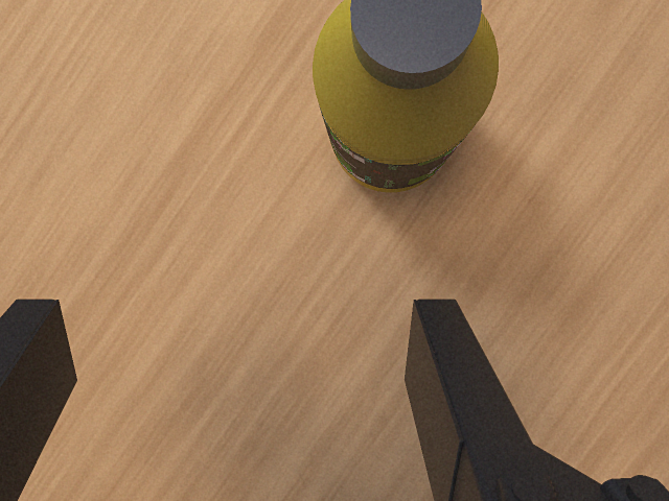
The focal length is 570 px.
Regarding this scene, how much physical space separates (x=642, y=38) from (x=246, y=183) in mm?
188

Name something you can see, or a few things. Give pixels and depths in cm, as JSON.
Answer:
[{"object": "bottle", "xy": [402, 86], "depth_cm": 14.4}]

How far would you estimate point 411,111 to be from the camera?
0.157m

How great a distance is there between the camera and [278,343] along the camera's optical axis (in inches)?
10.54

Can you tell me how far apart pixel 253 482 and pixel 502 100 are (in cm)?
21.0

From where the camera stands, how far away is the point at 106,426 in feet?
0.892

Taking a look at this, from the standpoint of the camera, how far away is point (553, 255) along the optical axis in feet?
0.858

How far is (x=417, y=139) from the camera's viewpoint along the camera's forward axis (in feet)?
0.547

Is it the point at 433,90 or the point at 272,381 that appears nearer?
the point at 433,90

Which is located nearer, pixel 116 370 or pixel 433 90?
pixel 433 90

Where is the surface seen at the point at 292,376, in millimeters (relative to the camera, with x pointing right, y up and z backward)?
(-20, -59, -267)

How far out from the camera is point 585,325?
0.260 m

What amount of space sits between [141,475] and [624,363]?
22.7cm

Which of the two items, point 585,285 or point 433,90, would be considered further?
point 585,285

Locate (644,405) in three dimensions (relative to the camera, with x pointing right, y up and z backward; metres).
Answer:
(0.135, -0.068, -0.258)

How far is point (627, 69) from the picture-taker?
0.261m

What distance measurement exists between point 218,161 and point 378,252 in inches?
3.42

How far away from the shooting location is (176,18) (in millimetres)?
272
